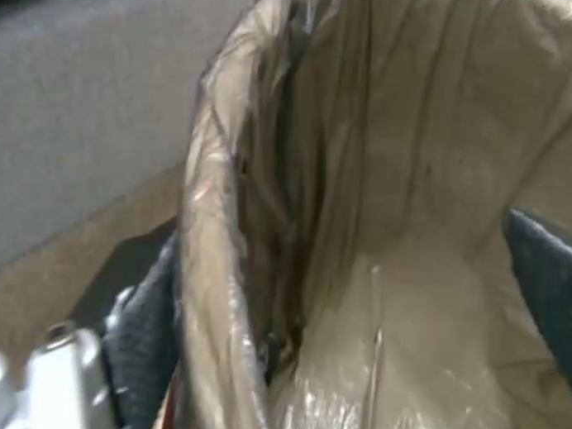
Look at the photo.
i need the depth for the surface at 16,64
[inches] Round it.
10 inches.

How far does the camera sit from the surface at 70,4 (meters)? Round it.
0.25 meters.

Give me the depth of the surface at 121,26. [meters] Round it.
0.29 meters.

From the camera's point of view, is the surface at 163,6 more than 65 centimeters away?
No.

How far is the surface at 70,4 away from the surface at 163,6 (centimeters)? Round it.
7 centimeters.

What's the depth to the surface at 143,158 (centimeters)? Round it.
39 centimeters.

